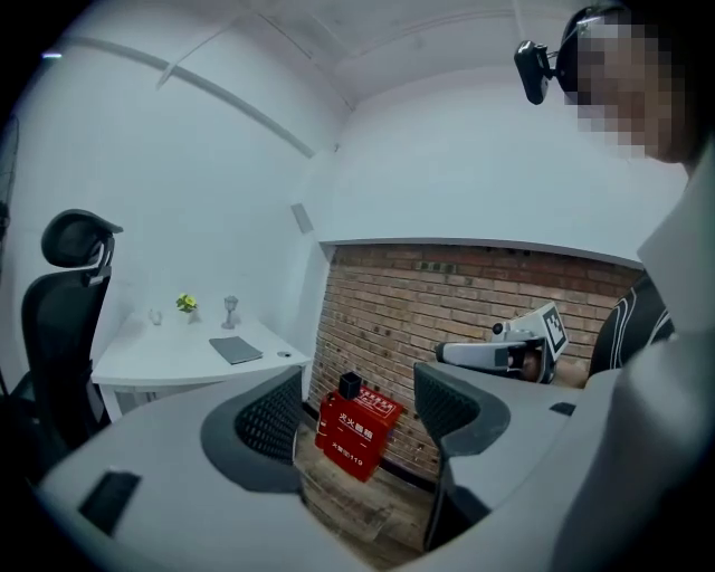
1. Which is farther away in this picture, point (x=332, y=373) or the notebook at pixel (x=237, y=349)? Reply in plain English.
Point (x=332, y=373) is further.
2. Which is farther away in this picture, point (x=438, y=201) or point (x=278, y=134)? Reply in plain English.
Point (x=278, y=134) is further.
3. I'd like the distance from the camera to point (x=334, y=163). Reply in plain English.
Roughly 1.22 m.
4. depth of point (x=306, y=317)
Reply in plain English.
I'd say 1.20 m.
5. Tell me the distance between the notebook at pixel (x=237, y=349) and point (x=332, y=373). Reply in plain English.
Roughly 0.72 m in a straight line.
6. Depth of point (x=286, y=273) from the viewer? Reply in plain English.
Roughly 1.18 m.
